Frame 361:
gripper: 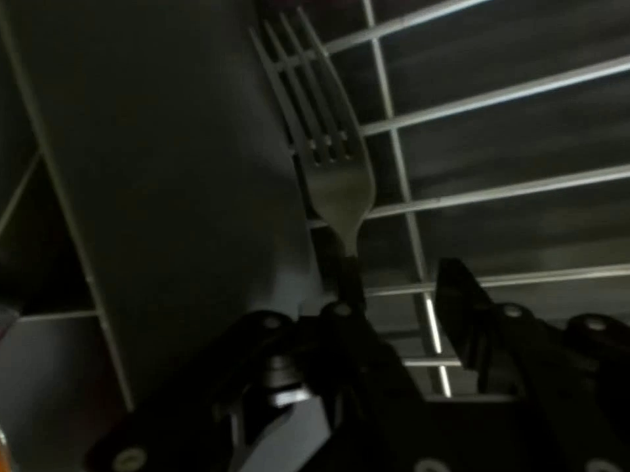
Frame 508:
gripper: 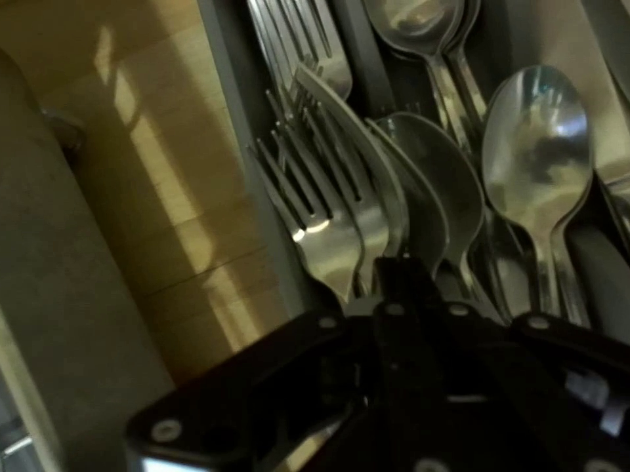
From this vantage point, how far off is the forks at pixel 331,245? It's about 18.7 centimetres away.
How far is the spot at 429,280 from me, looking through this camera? Looks like 14.9 centimetres.
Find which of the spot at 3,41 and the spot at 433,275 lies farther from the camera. The spot at 3,41 is the farther one.
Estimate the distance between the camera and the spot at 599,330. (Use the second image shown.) The depth is 19.7 centimetres.
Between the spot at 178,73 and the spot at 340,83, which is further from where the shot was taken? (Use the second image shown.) That's the spot at 178,73.
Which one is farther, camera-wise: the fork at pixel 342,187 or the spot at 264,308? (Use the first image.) The fork at pixel 342,187 sits farther back.
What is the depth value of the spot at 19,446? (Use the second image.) Estimated at 20.4 centimetres.
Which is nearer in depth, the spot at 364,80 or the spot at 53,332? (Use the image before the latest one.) The spot at 53,332 is nearer the lens.
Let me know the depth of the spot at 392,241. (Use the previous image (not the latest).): 19.7 centimetres or so.
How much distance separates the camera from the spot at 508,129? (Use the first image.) The depth is 17.0 centimetres.
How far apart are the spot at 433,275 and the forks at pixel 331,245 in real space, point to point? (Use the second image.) Just about 4.2 centimetres.
